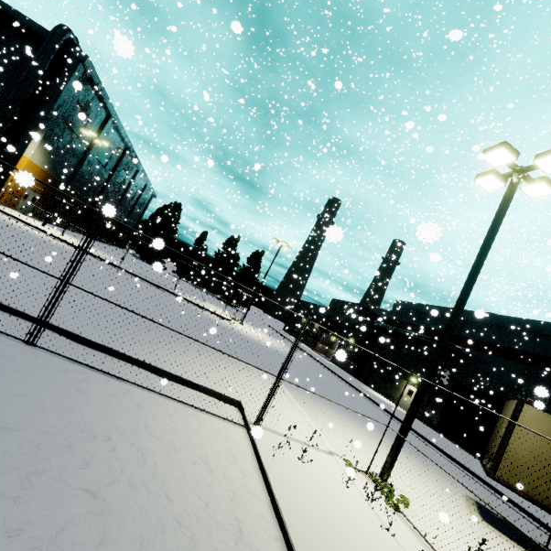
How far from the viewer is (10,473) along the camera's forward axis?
3.00 meters

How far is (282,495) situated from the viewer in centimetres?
479

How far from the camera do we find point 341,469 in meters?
7.03

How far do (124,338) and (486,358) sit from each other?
27.2 meters

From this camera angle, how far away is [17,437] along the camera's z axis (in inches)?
138

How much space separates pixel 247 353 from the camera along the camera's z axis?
1728cm

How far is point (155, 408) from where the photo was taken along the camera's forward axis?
5.76 metres

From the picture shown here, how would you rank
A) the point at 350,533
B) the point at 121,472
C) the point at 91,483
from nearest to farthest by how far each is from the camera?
the point at 91,483 → the point at 121,472 → the point at 350,533

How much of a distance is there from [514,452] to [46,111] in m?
38.6

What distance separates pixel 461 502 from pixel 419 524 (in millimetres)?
5251

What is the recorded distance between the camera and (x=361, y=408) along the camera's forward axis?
18483mm

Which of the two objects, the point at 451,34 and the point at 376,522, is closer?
the point at 451,34

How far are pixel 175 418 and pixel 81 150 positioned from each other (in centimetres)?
4019

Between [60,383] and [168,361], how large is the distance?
3455mm

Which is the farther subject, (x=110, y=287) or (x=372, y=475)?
(x=372, y=475)

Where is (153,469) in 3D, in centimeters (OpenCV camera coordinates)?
(-176, 280, 410)

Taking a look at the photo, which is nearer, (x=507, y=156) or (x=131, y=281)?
(x=507, y=156)

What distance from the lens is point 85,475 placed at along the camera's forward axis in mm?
3453

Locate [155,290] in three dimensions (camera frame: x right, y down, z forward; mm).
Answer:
(-10126, 1314, 24291)

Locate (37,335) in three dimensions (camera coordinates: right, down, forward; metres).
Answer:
(-4.80, 1.22, 5.75)

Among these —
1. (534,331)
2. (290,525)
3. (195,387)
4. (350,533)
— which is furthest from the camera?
(534,331)

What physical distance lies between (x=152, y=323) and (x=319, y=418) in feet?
25.3

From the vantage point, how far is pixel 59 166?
3243 centimetres
